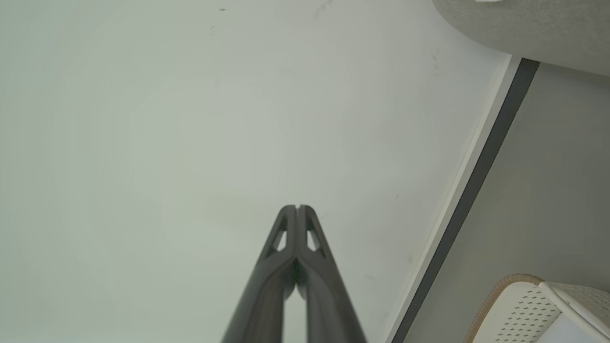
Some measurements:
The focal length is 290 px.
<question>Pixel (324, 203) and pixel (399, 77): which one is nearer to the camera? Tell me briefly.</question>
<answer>Going with pixel (399, 77).</answer>
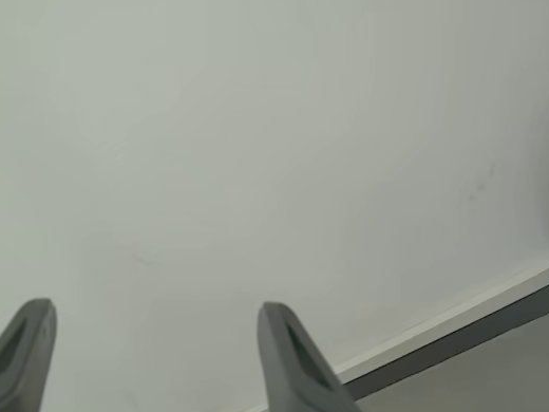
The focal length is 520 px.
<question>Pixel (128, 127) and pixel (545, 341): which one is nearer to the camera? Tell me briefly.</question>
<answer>Going with pixel (128, 127).</answer>
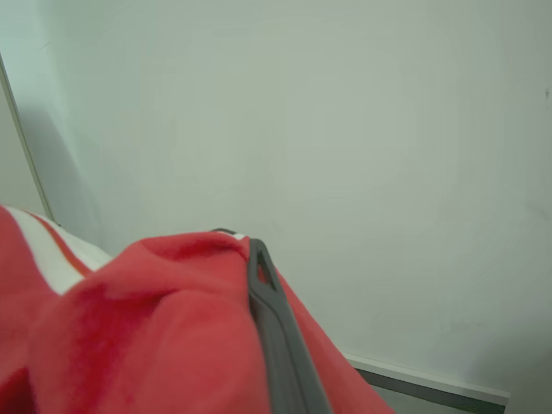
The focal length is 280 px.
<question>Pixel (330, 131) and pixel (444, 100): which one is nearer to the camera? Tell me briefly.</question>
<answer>Going with pixel (444, 100).</answer>
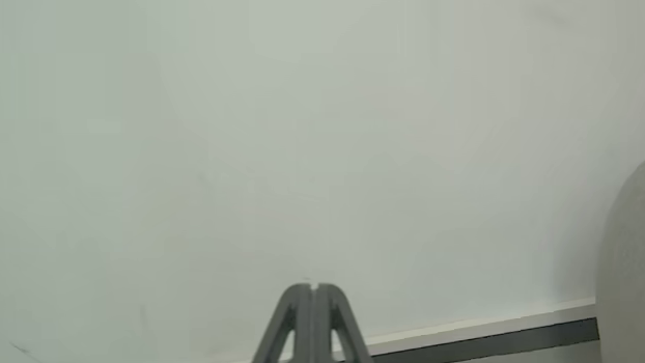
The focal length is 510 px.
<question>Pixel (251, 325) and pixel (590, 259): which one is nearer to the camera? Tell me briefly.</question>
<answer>Going with pixel (590, 259).</answer>
